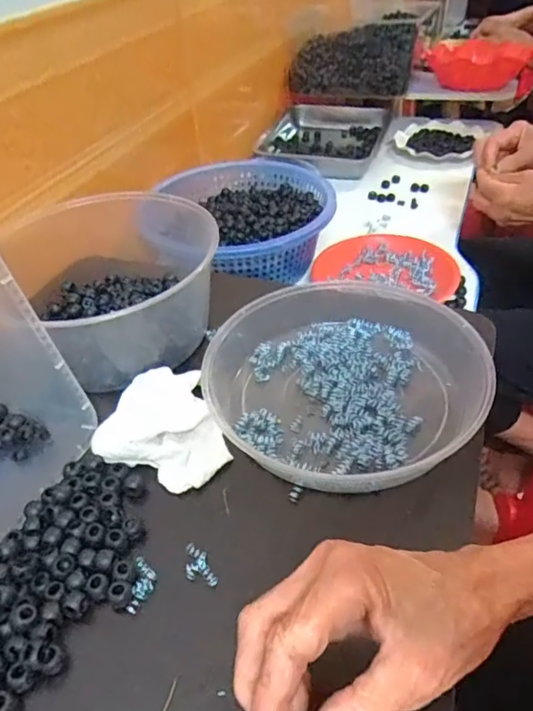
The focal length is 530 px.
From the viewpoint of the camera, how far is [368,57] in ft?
3.878

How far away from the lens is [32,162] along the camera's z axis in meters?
0.576

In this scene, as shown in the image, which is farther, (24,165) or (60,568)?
(24,165)

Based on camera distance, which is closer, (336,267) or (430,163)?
(336,267)

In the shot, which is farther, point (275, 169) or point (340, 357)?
point (275, 169)

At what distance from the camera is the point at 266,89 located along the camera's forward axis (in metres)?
1.212

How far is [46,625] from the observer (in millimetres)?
320

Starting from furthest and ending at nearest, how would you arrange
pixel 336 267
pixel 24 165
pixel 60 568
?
pixel 336 267, pixel 24 165, pixel 60 568

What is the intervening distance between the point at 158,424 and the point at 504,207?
22.36 inches

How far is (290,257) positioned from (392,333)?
254mm

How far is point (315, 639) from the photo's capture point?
224 mm

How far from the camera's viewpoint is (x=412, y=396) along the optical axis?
0.447 m

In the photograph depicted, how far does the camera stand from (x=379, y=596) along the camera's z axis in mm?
233

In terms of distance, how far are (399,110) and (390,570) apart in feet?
4.026

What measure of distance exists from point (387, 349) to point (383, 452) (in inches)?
4.73

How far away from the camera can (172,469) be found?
0.403 m

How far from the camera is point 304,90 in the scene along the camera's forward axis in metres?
1.242

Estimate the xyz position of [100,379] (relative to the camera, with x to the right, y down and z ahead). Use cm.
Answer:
(-14.8, 2.1, 47.6)

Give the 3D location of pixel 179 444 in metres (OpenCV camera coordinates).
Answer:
(-0.068, 0.069, 0.414)

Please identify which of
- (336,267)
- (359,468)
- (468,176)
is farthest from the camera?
(468,176)

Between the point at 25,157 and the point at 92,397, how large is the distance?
0.284m

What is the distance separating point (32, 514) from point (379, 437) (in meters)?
0.261

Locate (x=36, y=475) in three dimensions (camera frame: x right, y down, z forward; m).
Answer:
(-0.181, 0.095, 0.419)
